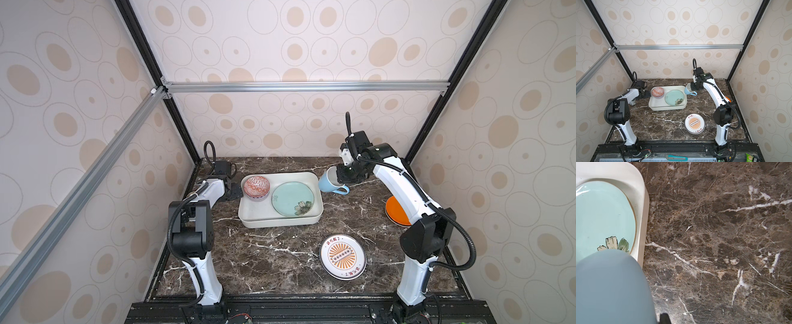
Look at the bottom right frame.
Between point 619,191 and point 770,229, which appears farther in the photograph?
point 770,229

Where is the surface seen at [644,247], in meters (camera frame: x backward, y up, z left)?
(-0.288, -0.010, 0.087)

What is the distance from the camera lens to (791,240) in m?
0.31

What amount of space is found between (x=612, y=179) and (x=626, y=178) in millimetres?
41

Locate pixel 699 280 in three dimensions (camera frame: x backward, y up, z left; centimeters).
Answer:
(-30.0, -7.5, -2.9)

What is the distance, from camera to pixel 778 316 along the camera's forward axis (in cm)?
30.8

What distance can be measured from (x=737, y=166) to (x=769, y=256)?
177 millimetres

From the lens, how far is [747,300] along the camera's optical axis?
30.5cm

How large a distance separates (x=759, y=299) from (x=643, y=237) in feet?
0.84

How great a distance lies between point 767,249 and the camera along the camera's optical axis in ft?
1.00

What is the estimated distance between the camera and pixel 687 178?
0.30m

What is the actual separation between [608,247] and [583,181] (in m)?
0.16

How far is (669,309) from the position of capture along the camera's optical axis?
29.9 cm

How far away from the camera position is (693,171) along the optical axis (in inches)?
11.73

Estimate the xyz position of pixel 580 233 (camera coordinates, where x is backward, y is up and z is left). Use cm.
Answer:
(-28.3, 2.1, 24.6)

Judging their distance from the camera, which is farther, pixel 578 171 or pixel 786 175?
pixel 786 175

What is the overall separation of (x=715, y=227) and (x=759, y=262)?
0.344ft

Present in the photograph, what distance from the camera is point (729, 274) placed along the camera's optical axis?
11.92 inches

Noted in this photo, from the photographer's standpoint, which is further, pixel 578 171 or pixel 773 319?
pixel 773 319

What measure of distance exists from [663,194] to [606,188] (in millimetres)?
126

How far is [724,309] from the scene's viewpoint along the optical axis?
0.30m
